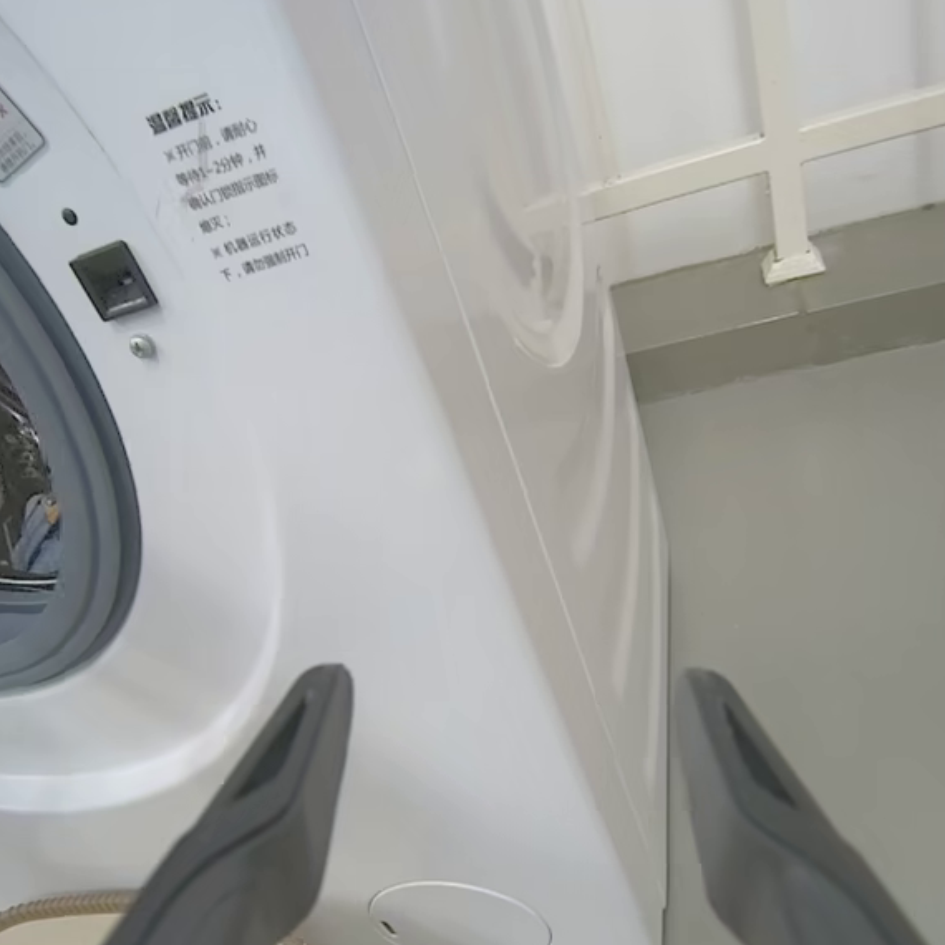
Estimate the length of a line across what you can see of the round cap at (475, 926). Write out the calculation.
True span: about 10.4 cm
Edges: (368, 911), (551, 937)
Span in the image = sqrt((551 - 368)^2 + (937 - 911)^2) = 185 px
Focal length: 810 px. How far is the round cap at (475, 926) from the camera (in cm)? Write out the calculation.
Distance = focal length * true span / span in the image = 810 * 10.4 / 185 = 45.5 cm
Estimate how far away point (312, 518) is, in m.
0.280
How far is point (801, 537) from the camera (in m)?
0.719
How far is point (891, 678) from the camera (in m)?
0.577
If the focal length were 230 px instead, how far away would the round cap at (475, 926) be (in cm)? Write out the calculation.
Distance = focal length * true span / span in the image = 230 * 10.4 / 185 = 12.9 cm
